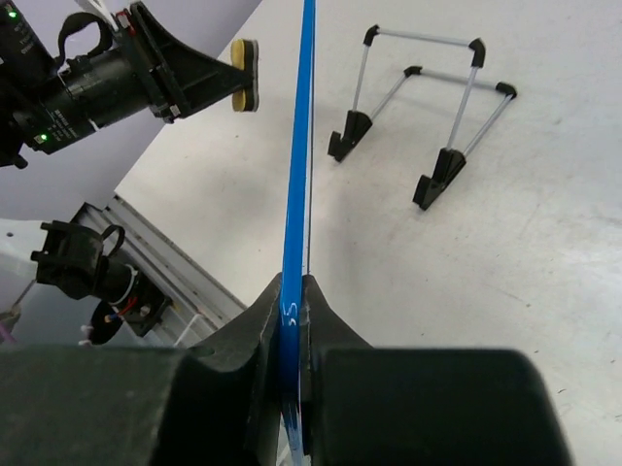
Can you see the stand? -> Yes.
Now find how far the surface at (267, 61) is from the surface at (524, 83). (in cm) -> About 46.8 centimeters, straight-line.
What's the distance between the surface at (461, 279) and the surface at (175, 109)? (in cm) -> roughly 31.2 centimeters
Compute the depth of the eraser in camera coordinates. (in cm) -> That's 37.6 centimeters.
